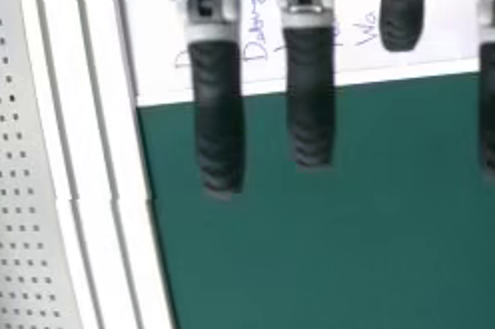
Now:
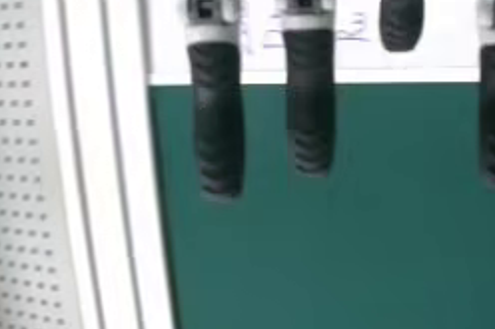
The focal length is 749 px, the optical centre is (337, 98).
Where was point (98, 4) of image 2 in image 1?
[80, 25]
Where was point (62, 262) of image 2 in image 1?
[58, 271]
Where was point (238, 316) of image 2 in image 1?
[237, 315]
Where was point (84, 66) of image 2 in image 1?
[71, 86]
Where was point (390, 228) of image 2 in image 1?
[376, 217]
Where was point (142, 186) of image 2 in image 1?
[135, 197]
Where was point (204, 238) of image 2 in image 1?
[199, 242]
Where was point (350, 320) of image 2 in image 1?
[345, 309]
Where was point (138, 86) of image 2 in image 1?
[125, 101]
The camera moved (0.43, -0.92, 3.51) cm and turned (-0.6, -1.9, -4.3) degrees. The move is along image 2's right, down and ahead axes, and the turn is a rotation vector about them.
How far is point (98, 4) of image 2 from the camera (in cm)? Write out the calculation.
In image 1: (80, 25)
Lens distortion: too large to triangulate
Depth ≈ 79.1 cm
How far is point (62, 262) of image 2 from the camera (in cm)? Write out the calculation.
In image 1: (58, 271)
Lens distortion: too large to triangulate
Depth ≈ 88.2 cm
